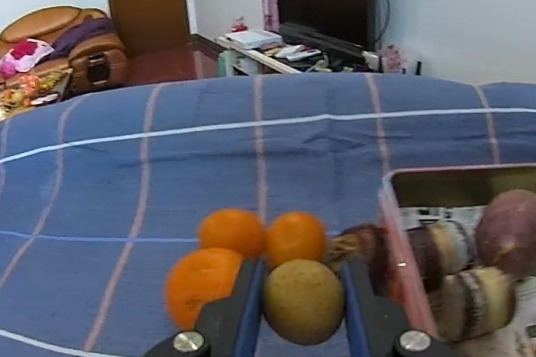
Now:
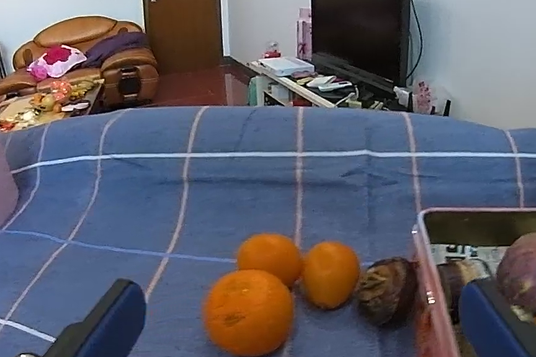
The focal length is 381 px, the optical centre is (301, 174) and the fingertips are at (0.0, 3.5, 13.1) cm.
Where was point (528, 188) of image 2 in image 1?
[502, 144]
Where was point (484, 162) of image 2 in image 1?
[453, 119]
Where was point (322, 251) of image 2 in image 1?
[285, 223]
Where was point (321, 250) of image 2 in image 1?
[285, 221]
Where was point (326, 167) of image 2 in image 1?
[287, 134]
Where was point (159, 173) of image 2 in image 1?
[118, 156]
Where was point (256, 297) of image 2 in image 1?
[216, 277]
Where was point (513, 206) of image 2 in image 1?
[487, 163]
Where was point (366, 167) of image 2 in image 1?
[329, 131]
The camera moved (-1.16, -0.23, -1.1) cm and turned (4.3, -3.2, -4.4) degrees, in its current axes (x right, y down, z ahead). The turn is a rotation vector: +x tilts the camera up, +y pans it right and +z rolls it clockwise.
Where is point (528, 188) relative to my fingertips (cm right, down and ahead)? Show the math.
Same point in image 1: (502, 144)
Lens distortion: too large to triangulate
Depth by eye ≈ 26.7 cm
Right of the camera ≈ 18.3 cm
Down from the camera ≈ 1.2 cm
From the fingertips = (right, down, depth) − fingertips = (18.3, 1.2, 26.7) − (0.0, 3.5, 13.1) = (18.3, -2.3, 13.6) cm
Between the fingers? no
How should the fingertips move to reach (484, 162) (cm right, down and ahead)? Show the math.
Same point in image 1: (453, 119)
Lens distortion: too large to triangulate
Depth by eye ≈ 27.8 cm
Right of the camera ≈ 14.6 cm
Down from the camera ≈ -0.9 cm
From the fingertips = (right, down, depth) − fingertips = (14.6, -0.9, 27.8) − (0.0, 3.5, 13.1) = (14.6, -4.4, 14.7) cm
Between the fingers? no
